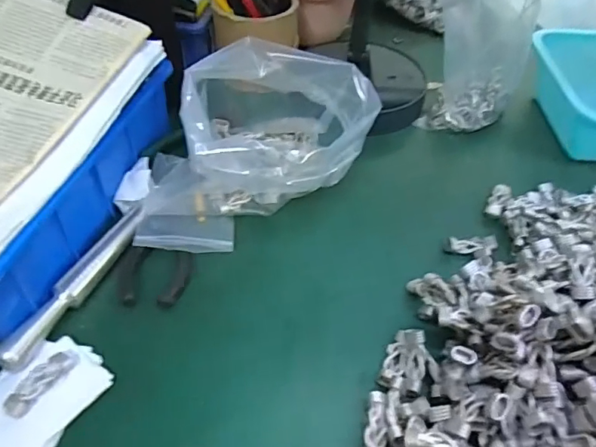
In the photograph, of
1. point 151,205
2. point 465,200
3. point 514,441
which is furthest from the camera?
point 465,200

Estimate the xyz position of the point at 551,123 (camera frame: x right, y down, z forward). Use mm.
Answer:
(295, -116, 572)

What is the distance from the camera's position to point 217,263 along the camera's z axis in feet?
1.350

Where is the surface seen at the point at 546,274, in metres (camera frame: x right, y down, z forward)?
(0.188, 0.038, 0.370)

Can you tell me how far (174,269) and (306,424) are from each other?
16.2cm

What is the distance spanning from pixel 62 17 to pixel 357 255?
12.83 inches

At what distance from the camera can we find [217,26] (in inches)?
22.40

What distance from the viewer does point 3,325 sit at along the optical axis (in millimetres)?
345

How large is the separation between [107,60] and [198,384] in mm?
269

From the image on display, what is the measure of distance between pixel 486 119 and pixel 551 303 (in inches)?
11.45

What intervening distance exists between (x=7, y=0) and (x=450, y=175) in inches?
17.48

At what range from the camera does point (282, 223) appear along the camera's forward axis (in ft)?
1.512

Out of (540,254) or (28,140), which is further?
(540,254)

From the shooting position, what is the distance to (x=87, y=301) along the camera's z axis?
1.264 ft

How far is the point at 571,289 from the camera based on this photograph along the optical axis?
1.155ft

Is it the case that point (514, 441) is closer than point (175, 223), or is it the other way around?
point (514, 441)

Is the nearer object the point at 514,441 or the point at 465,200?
the point at 514,441

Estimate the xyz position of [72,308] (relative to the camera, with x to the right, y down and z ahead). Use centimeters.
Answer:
(-17.2, 6.5, 37.5)

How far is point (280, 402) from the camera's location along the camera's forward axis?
0.347 m

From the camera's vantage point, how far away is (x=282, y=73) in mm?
412

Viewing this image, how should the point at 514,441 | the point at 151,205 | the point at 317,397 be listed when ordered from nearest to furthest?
the point at 514,441
the point at 317,397
the point at 151,205

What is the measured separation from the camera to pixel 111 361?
0.351m

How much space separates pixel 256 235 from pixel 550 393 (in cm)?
25.4
